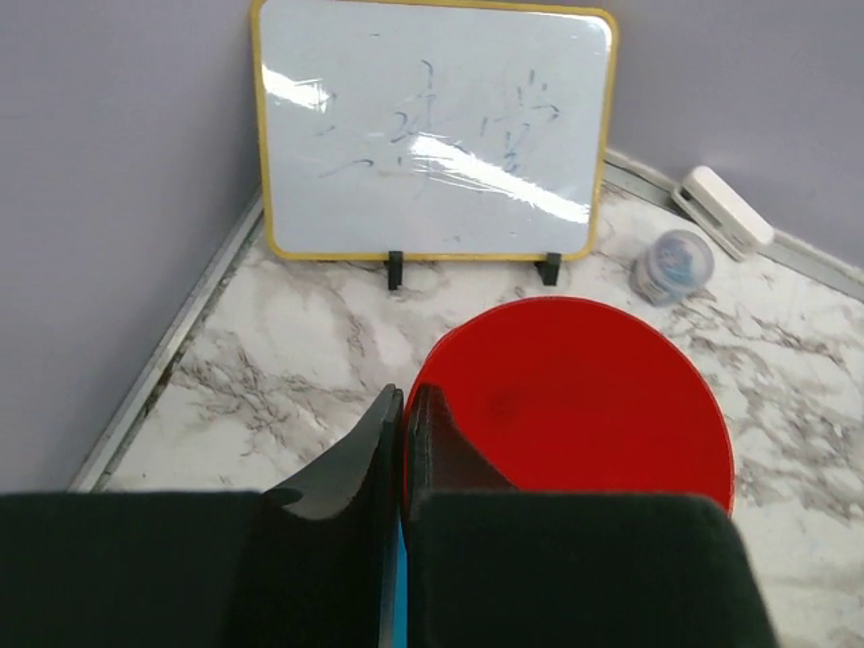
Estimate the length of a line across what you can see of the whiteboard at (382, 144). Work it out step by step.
True span ~ 29.7 cm
Edges: (259, 144), (604, 144)
Span in the image = 604 - 259 = 345 px
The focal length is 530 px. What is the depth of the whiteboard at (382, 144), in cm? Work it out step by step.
Depth = focal length * true span / span in the image = 530 * 29.7 / 345 = 45.6 cm
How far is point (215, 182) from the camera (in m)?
0.470
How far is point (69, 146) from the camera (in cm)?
30.7
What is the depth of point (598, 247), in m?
0.533
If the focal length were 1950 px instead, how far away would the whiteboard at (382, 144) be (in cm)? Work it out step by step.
Depth = focal length * true span / span in the image = 1950 * 29.7 / 345 = 167.9 cm
